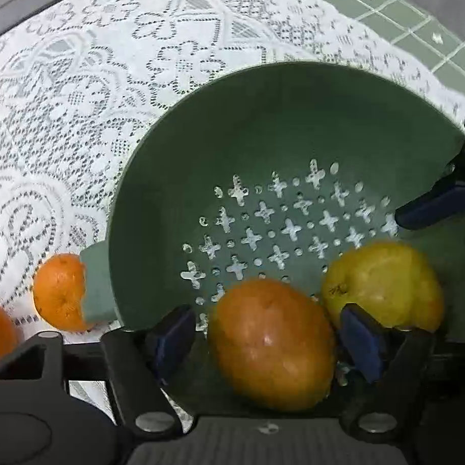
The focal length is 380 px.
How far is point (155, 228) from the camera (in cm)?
18.6
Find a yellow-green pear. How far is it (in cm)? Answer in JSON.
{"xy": [385, 283], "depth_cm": 18.0}
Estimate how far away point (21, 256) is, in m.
0.22
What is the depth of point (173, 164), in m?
0.19
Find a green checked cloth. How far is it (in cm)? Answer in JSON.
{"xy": [393, 10], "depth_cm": 37.3}
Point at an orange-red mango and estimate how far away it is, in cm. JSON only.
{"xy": [274, 342], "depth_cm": 14.7}
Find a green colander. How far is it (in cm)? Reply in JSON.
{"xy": [291, 121], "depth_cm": 22.6}
